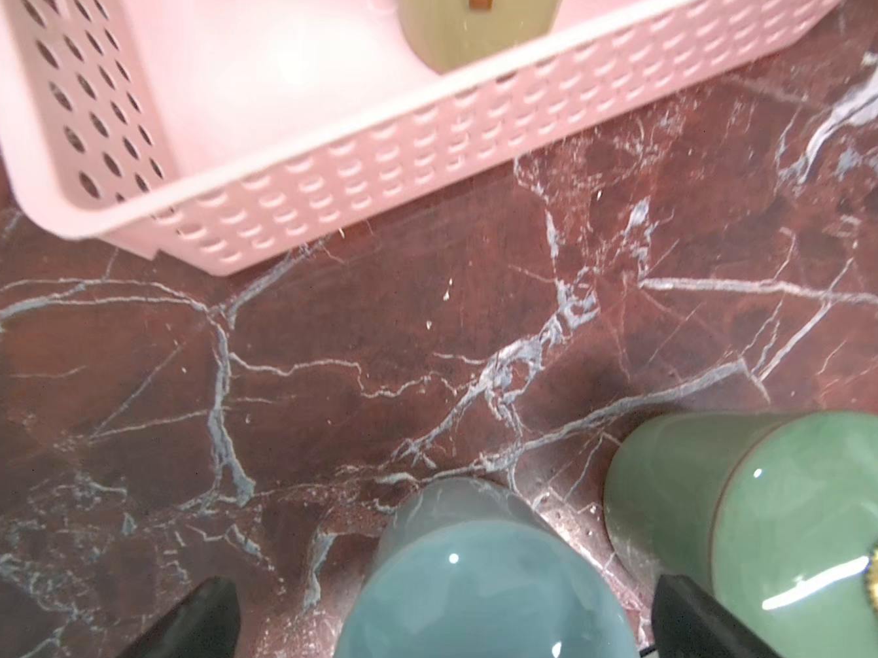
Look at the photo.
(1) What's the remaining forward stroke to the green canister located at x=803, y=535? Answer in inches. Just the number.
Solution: 0.7
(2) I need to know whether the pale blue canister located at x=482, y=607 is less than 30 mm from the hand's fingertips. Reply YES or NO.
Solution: YES
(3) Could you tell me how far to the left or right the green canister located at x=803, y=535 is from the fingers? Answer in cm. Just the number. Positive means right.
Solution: 9.2
